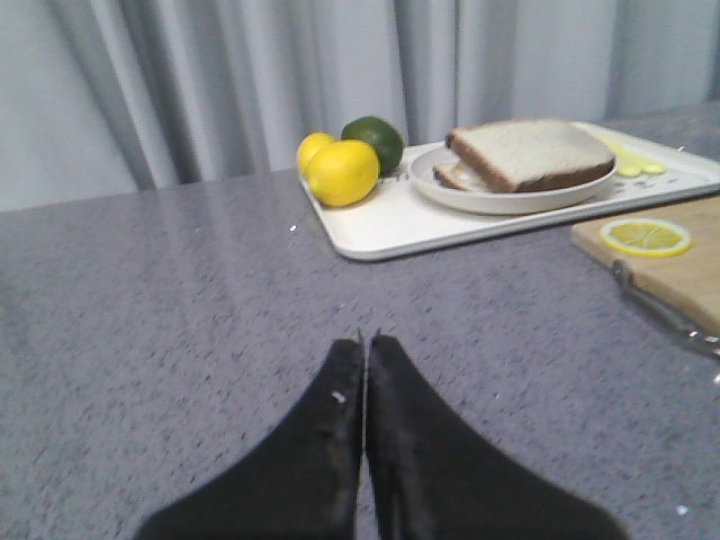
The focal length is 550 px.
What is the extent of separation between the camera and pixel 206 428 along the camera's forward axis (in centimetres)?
29.1

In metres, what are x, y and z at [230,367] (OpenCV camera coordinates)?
(-0.080, 0.074, 0.337)

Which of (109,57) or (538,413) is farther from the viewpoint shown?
(109,57)

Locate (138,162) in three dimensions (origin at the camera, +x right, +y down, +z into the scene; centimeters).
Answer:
(-28.0, -10.4, 69.9)

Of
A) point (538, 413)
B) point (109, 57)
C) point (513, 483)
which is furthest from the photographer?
point (109, 57)

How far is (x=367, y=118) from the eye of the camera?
2.040 feet

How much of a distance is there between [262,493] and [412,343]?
0.275m

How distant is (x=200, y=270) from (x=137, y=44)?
1.103ft

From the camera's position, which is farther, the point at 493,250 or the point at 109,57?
the point at 109,57

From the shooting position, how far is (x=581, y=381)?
290 mm

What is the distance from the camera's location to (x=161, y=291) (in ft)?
1.429

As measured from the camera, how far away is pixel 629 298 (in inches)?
13.84

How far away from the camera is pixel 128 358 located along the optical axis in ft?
1.170

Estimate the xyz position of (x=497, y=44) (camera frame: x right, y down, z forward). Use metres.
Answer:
(0.181, -0.266, 0.736)

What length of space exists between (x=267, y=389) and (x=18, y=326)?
0.223 m

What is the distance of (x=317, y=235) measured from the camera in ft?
1.651

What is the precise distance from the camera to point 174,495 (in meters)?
0.254

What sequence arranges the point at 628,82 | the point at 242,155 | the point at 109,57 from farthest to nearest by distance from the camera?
1. the point at 628,82
2. the point at 242,155
3. the point at 109,57

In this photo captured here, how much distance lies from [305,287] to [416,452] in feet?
1.136

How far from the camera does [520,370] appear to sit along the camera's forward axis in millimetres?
301

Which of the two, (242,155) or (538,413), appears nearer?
(538,413)

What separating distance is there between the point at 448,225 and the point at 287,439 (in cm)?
42.6

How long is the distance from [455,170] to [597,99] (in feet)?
1.206
